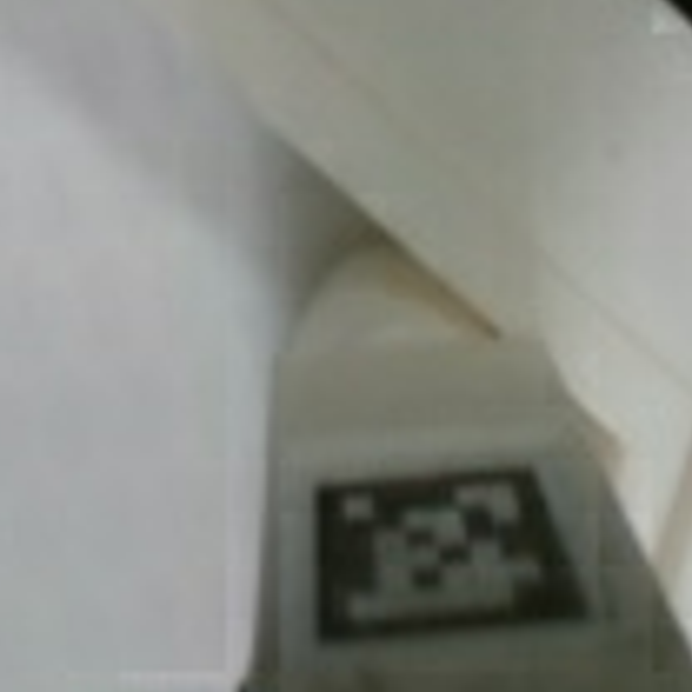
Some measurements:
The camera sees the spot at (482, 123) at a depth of 4.4 inches.
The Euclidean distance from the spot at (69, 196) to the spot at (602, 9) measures 2.7 inches.
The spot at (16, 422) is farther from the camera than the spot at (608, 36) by 1.3 inches.
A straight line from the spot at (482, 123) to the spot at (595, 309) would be 0.7 inches long.
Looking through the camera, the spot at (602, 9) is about 4.3 inches away.
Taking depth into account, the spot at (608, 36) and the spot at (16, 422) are 3.2 inches apart.
